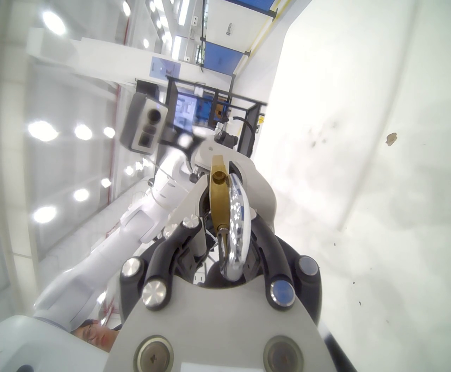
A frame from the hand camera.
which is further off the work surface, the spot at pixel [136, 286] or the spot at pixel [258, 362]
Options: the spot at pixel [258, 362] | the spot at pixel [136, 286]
the spot at pixel [136, 286]

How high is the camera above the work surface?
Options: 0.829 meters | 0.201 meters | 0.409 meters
0.201 meters

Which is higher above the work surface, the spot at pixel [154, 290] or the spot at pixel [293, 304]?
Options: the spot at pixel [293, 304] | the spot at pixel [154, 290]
the spot at pixel [154, 290]

